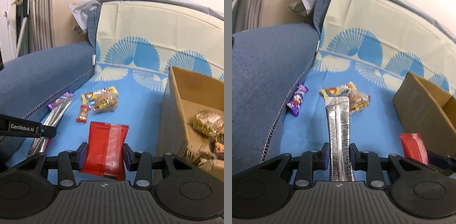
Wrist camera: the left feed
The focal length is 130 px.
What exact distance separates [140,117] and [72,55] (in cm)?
34.1

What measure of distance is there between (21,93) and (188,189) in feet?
1.095

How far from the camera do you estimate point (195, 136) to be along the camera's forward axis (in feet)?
0.835

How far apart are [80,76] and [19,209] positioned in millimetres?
530

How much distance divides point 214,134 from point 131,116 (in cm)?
22.6

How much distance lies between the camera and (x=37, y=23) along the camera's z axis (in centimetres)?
64.2

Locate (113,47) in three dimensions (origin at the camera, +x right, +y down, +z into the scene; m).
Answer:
(0.010, -0.328, 0.601)

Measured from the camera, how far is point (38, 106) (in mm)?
313

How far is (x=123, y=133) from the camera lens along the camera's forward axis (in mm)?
157

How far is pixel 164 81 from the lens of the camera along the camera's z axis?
56.9 cm

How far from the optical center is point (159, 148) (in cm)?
23.2

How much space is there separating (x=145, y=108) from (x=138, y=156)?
30.8 centimetres

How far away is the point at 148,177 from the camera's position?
62 millimetres

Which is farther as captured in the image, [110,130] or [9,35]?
[9,35]

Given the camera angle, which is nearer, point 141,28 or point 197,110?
point 197,110

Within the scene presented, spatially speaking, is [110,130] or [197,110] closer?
[110,130]

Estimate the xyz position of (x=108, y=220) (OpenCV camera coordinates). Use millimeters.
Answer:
(-1, 39, 34)

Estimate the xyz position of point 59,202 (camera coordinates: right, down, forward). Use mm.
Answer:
(-21, 38, 40)

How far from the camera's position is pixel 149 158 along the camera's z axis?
0.279 feet

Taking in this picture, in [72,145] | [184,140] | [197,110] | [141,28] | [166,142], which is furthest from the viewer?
[141,28]

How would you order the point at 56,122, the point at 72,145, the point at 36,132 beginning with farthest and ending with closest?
the point at 72,145 → the point at 56,122 → the point at 36,132

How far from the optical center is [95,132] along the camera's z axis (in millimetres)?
156

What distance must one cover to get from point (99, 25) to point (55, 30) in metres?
0.535
